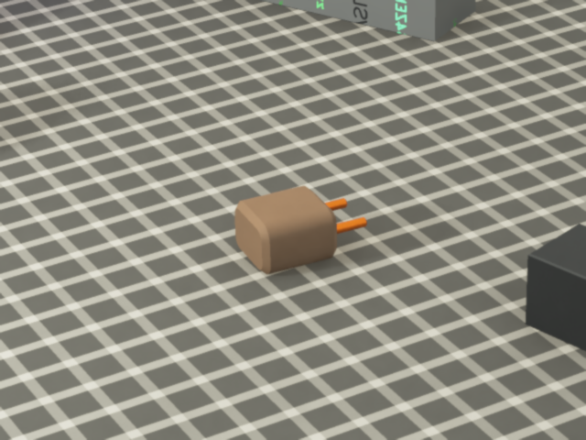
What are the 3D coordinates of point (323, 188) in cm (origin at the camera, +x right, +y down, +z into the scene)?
(1.4, -1.4, 96.3)

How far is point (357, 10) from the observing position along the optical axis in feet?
3.660

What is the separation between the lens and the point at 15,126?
102.4cm

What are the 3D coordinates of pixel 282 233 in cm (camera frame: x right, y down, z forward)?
(-0.4, 0.6, 88.6)

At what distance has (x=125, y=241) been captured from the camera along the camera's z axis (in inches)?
36.40

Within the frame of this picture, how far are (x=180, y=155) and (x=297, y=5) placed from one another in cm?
17.4

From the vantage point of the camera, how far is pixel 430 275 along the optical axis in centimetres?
89.4

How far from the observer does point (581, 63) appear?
3.514 feet

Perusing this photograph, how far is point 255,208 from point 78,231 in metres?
0.087

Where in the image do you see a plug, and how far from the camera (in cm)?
(289, 228), 88.7 cm

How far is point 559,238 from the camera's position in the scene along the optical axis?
851mm

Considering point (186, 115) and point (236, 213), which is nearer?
point (236, 213)

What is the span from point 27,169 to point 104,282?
4.44 inches

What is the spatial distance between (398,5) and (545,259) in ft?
0.969

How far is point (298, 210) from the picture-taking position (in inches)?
35.22

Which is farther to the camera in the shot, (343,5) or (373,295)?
(343,5)

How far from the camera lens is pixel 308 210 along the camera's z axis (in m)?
0.894

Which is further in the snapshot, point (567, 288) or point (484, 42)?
point (484, 42)
